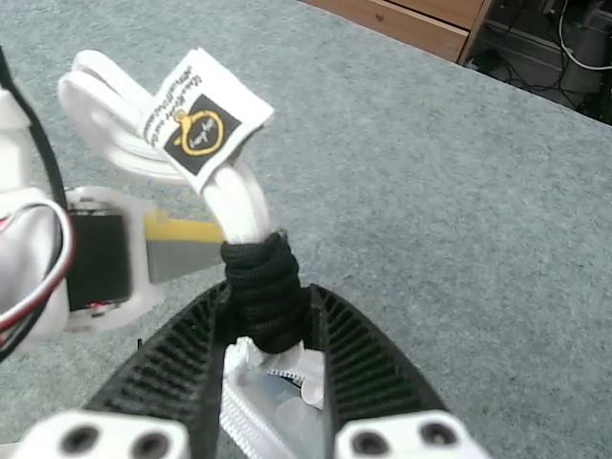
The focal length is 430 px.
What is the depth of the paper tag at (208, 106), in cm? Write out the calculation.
Physical size ~ 2.8 cm
Edge pixels: (165, 154), (236, 77)
Size in the image = sqrt((236 - 165)**2 + (154 - 77)**2) = 105 px
Depth = focal length * physical size / size in the image = 430 * 2.8 / 105 = 11.5 cm
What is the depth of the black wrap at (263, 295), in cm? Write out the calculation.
Physical size ~ 2.0 cm
Edge pixels: (231, 302), (300, 288)
Size in the image = sqrt((300 - 231)**2 + (302 - 288)**2) = 70 px
Depth = focal length * physical size / size in the image = 430 * 2.0 / 70 = 12.3 cm
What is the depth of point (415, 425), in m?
0.078
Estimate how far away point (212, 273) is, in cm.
37.0
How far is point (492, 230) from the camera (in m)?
0.381
